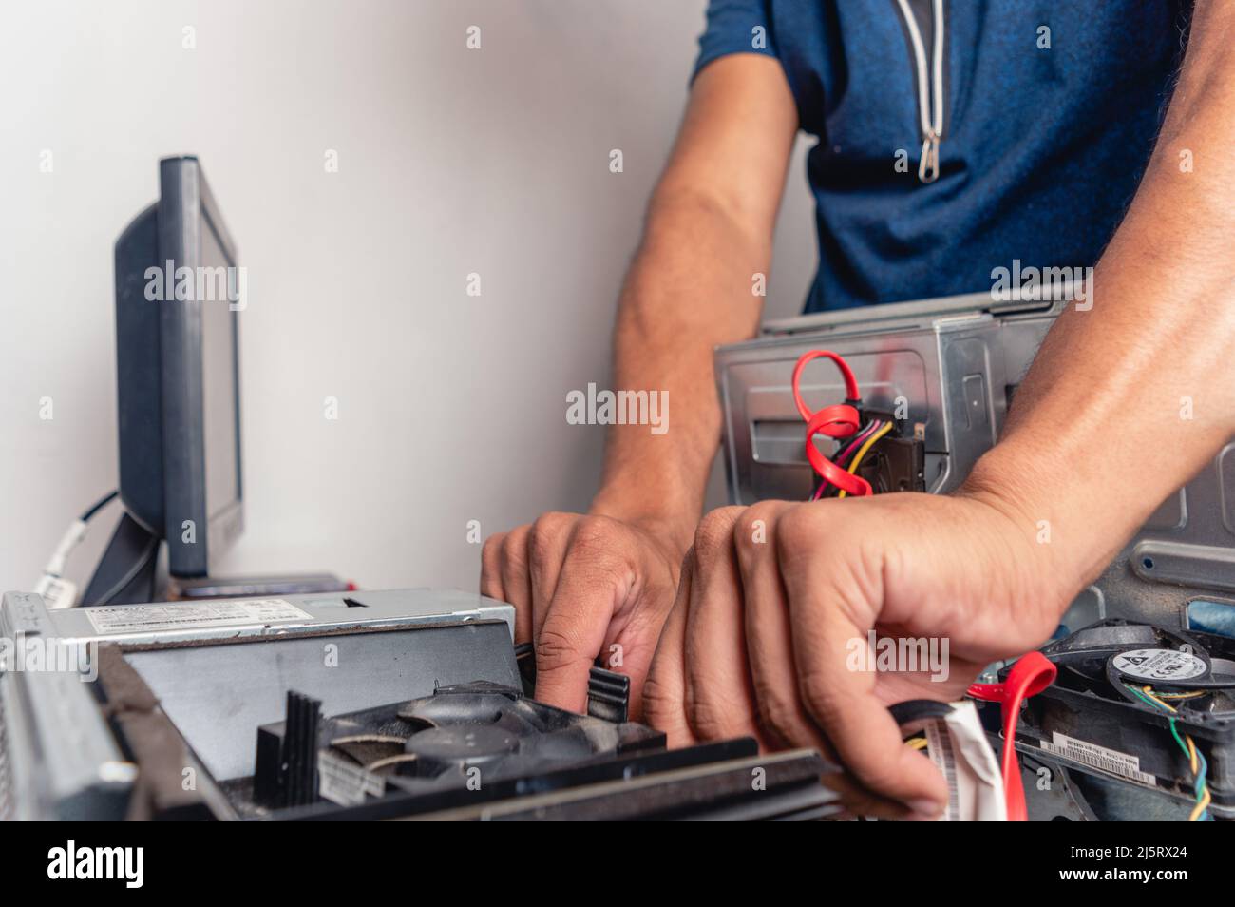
> Need the farther of the red cable loop at 1011,702 and the computer monitor from the camera.
The computer monitor
> Compute the norm of the vector from the monitor stand at 126,568 to the red cable loop at 1011,702.
84.2 cm
